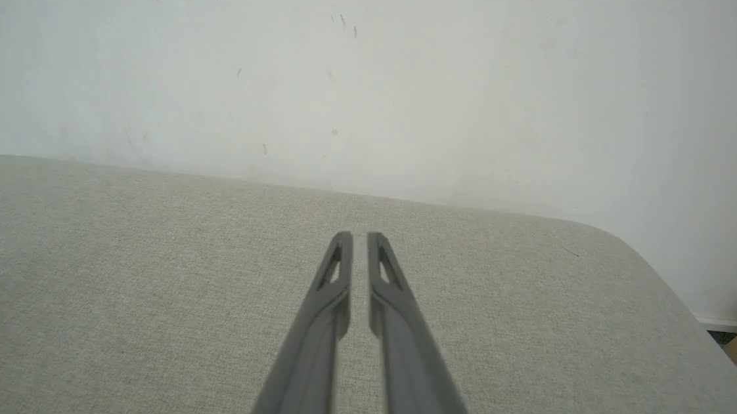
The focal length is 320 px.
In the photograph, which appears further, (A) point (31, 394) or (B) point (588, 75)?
(B) point (588, 75)

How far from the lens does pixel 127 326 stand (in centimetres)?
23.5

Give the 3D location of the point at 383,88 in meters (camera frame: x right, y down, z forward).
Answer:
(0.023, -0.183, 0.513)

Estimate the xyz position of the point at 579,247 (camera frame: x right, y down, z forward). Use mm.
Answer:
(263, 51, 403)

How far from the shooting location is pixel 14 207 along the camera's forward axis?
37.1 cm

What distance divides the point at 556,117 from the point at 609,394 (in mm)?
397

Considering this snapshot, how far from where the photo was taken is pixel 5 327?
22.5cm

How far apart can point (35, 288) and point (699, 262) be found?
948mm

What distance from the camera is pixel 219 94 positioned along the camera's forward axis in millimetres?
546

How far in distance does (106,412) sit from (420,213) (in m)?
0.360

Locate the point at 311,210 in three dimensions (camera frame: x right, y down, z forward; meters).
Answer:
(-0.072, 0.005, 0.416)

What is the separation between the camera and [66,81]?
22.27 inches

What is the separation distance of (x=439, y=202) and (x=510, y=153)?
0.140m

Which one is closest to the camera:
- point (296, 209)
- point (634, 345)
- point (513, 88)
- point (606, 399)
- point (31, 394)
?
point (31, 394)

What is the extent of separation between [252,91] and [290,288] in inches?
15.03

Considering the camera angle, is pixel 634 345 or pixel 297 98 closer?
pixel 634 345

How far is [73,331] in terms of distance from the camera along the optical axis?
227 millimetres

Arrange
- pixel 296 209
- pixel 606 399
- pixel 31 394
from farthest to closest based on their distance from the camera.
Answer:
1. pixel 296 209
2. pixel 606 399
3. pixel 31 394

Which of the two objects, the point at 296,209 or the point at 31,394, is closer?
the point at 31,394

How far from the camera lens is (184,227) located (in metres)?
0.357

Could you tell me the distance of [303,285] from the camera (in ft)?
0.955

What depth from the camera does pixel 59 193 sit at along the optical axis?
1.351 ft

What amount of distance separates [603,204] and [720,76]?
23.0 centimetres
